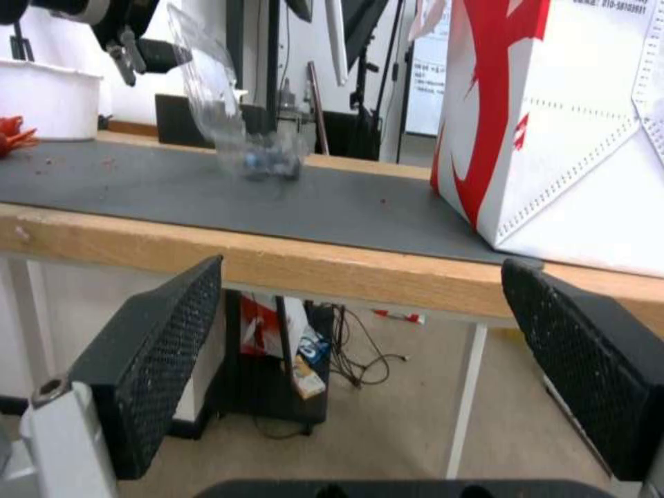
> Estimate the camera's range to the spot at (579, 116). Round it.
The spot at (579, 116) sits about 27 centimeters away.
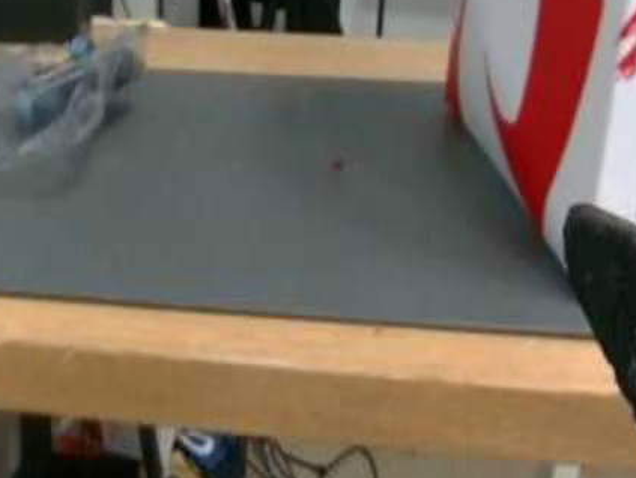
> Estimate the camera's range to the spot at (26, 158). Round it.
The spot at (26, 158) sits about 41 centimeters away.
